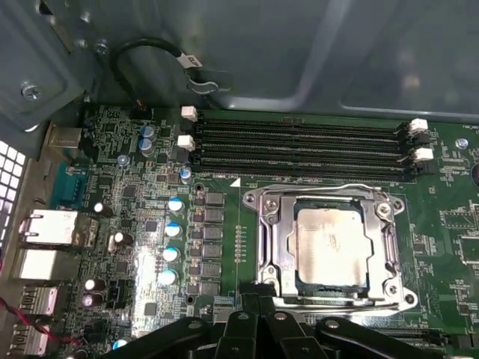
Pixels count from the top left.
<question>Could you tell me whether the cpu at pixel (331, 247) would fit into a gap 0.1 meters wide? Return a boolean.</question>
<answer>true</answer>
<question>Tell me how far into the scene the green motherboard at pixel (135, 188) sits, measured from the camera.</question>
<answer>It's about 0.187 meters away.</answer>
<question>How much distance separates the camera from the cpu at pixel (331, 247)?</question>
<answer>Close to 0.173 meters.</answer>
<question>How far off is the green motherboard at pixel (135, 188) from the cpu at pixel (331, 247)?</question>
<answer>roughly 0.125 meters</answer>
